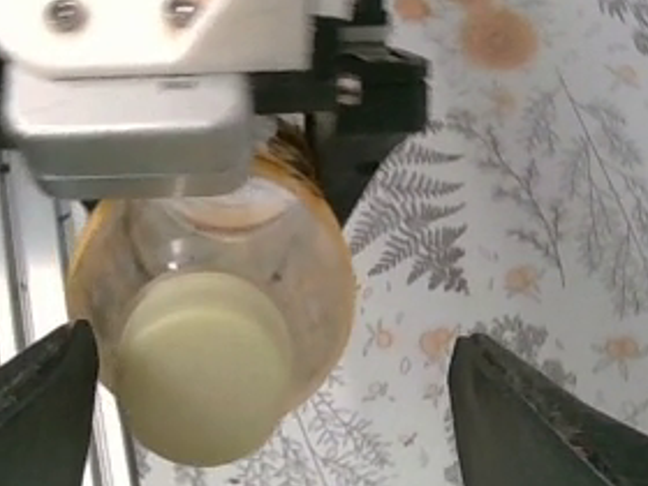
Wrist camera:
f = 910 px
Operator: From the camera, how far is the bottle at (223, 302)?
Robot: Roughly 15.1 centimetres
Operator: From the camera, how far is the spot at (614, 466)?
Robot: Roughly 9.1 centimetres
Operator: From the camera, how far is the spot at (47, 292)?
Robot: Roughly 49.3 centimetres
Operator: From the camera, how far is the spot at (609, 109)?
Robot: Roughly 53.7 centimetres
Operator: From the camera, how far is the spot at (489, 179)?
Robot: Roughly 52.0 centimetres
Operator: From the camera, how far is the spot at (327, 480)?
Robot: Roughly 45.7 centimetres
